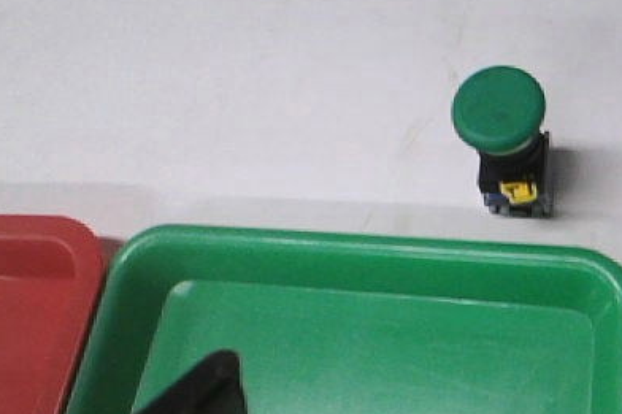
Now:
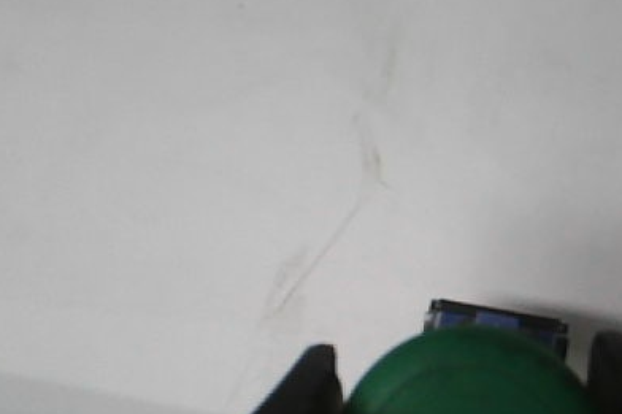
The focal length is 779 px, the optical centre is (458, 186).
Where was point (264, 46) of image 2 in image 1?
[395, 33]
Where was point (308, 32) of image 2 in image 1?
[418, 25]
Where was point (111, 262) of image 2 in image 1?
[319, 137]
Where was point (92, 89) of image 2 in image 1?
[308, 62]
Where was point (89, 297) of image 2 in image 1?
[307, 154]
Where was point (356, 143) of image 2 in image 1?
[444, 70]
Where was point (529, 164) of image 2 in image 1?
[532, 69]
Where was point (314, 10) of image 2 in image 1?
[421, 15]
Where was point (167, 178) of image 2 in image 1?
[347, 97]
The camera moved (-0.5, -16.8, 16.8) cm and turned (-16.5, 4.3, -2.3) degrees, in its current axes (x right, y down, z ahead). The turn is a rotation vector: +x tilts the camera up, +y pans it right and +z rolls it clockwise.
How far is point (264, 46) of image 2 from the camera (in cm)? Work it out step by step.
In image 1: (395, 33)
Lens distortion: small
With the camera's turn undone = (395, 33) rotated by (16.5, -4.3, 2.3) degrees = (337, -228)
Parallax in y = -228 - 46 = -274 px
Pixels from centre = -228 - 186 = -414 px
Depth = (focal length * move down - pixels from centre * move ahead) / parallax = (779 * (-16.8) - (-414) * 16.8) / (-274) = (-13087.2 - (-6955.2)) / (-274) = -6132 / (-274) = 22.4 cm
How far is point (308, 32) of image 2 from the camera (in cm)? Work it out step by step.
In image 1: (418, 25)
Lens distortion: small
With the camera's turn undone = (418, 25) rotated by (16.5, -4.3, 2.3) degrees = (363, -236)
Parallax in y = -236 - 32 = -268 px
Pixels from centre = -236 - 186 = -422 px
Depth = (focal length * move down - pixels from centre * move ahead) / parallax = (779 * (-16.8) - (-422) * 16.8) / (-268) = (-13087.2 - (-7089.6)) / (-268) = -5997.6 / (-268) = 22.4 cm
